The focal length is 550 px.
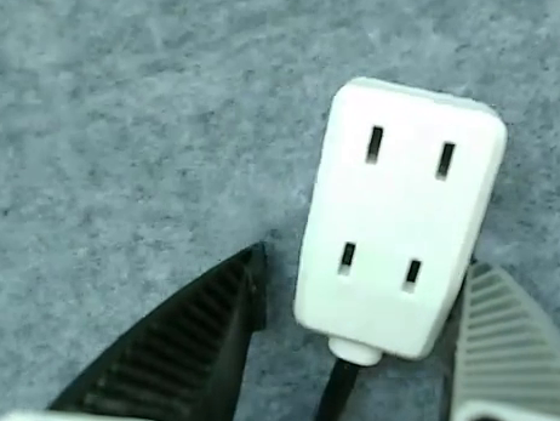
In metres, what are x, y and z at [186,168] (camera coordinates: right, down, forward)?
(-0.020, -0.009, 0.117)

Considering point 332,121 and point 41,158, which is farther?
point 41,158

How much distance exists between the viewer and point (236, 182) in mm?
117

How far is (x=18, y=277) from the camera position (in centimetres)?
13.1

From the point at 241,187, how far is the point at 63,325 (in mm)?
56

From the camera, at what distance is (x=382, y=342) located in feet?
0.356

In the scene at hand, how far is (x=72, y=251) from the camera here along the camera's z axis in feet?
0.417

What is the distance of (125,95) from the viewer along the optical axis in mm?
113

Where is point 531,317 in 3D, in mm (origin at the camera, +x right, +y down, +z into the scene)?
(45, 19, 97)

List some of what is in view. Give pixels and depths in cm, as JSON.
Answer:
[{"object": "grey-blue carpet", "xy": [92, 74], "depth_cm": 11.2}, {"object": "white rectangular plastic outlet block", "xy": [401, 214], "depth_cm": 10.0}]

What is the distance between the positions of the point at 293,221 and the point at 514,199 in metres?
0.047

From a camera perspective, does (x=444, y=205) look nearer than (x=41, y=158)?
Yes

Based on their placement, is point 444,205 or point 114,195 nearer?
point 444,205

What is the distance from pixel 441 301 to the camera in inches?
4.09

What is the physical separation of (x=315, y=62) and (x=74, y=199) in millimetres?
61

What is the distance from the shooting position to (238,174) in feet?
0.382

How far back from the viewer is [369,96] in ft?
0.314

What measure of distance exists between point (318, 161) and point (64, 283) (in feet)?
0.216
